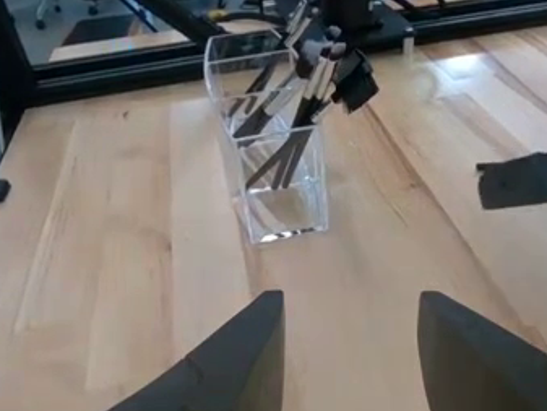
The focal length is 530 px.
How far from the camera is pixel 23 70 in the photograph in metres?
0.561

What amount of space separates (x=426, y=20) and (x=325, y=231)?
385 millimetres

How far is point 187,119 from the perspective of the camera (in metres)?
0.519

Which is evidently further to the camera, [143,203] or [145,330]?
[143,203]

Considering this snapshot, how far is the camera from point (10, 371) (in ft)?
0.969

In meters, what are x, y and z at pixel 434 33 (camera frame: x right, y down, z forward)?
(0.188, -0.200, 0.609)

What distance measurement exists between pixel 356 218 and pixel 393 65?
10.56 inches

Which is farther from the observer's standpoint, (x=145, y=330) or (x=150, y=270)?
(x=150, y=270)

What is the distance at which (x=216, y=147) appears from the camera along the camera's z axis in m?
0.470

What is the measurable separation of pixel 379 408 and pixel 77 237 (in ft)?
0.812

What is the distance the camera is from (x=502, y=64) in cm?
54.3

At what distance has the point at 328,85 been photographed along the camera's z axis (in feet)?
0.936

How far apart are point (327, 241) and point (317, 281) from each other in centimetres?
3.9

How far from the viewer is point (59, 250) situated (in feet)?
1.235

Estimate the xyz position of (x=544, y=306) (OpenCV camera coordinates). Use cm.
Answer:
(15.2, 5.6, 28.5)

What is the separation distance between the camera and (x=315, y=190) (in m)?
0.354
